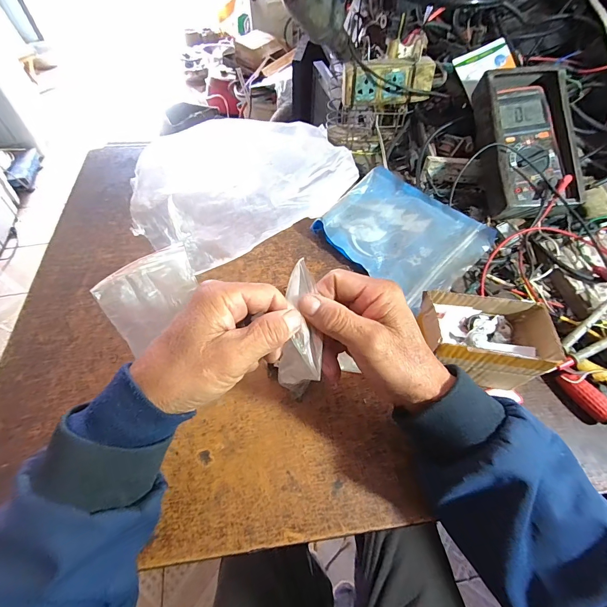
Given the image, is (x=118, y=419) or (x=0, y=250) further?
(x=0, y=250)

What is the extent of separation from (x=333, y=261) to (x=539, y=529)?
330 millimetres

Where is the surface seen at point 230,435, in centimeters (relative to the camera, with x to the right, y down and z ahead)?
(-6.9, 12.5, 31.6)

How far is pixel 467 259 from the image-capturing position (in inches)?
16.35

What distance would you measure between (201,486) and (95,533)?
11.2 centimetres

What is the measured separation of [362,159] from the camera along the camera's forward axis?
591 mm

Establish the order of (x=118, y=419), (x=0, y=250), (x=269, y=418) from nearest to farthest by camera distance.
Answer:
(x=118, y=419), (x=269, y=418), (x=0, y=250)

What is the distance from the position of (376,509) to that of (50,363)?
0.352 meters

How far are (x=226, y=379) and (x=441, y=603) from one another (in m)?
0.524

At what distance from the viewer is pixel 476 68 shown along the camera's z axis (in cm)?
52.7

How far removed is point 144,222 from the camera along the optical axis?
378mm

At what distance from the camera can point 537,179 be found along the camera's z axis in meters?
0.457

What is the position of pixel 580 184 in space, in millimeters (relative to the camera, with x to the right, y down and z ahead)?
(374, -160, 449)

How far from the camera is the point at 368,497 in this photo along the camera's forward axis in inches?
11.53

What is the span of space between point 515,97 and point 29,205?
2.202 m

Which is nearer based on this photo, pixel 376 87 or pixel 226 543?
pixel 226 543

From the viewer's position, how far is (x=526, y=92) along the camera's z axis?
487mm

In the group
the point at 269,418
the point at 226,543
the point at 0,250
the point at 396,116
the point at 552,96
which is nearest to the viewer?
the point at 226,543

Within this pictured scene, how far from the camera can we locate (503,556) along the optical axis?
0.242 meters

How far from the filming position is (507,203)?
450 millimetres

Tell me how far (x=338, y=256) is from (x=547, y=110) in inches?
14.78

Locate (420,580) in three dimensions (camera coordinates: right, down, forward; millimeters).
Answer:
(176, 416, 500)

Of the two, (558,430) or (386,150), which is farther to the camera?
(386,150)
